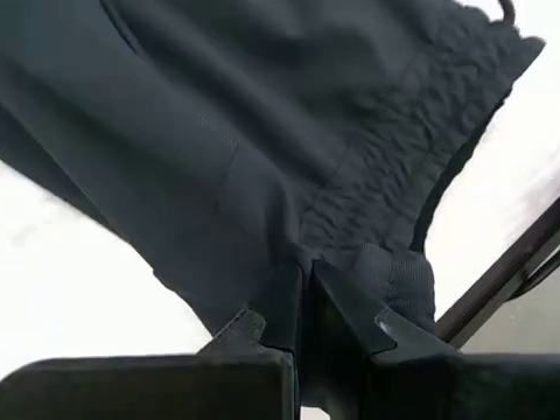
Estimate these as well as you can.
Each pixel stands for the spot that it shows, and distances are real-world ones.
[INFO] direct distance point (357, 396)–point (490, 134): 23.3 cm
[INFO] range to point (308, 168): 20.8 cm
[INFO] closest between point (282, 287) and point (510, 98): point (282, 287)
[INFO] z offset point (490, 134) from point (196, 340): 4.5 cm
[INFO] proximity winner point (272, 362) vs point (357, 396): point (272, 362)
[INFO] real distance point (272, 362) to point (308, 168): 17.7 cm
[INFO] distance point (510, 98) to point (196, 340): 25.0 cm
